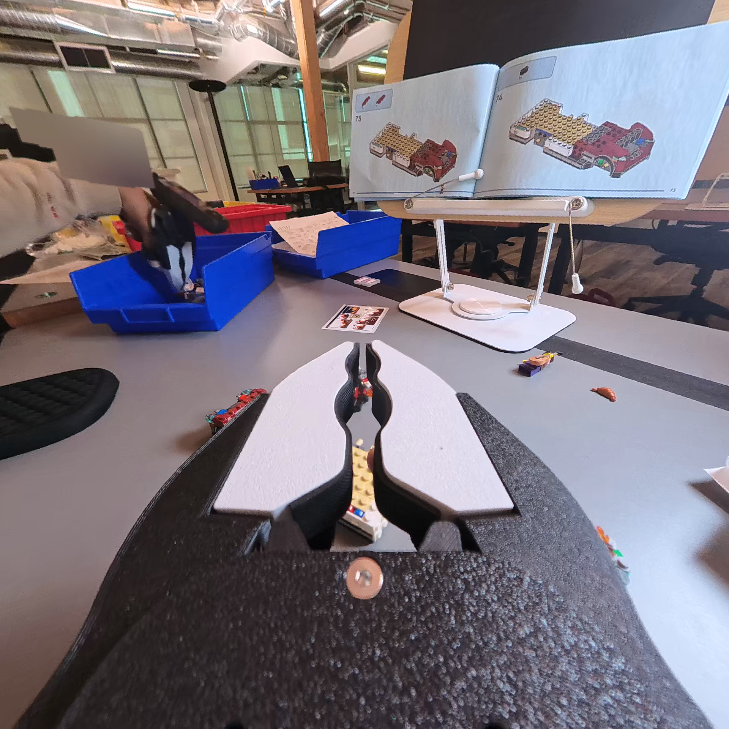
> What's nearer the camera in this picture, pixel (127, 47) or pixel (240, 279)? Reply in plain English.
The nearer one is pixel (240, 279).
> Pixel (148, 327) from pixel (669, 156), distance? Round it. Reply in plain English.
Roughly 65 centimeters.
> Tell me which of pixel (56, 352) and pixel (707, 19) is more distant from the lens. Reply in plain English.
I think pixel (56, 352).
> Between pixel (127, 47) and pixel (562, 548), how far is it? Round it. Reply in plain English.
801 centimeters or so.
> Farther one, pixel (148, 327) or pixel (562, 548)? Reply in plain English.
Pixel (148, 327) is more distant.
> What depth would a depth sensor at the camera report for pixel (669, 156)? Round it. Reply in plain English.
The camera is 27 centimeters from pixel (669, 156).
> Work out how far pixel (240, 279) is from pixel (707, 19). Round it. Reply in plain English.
Approximately 59 centimeters.
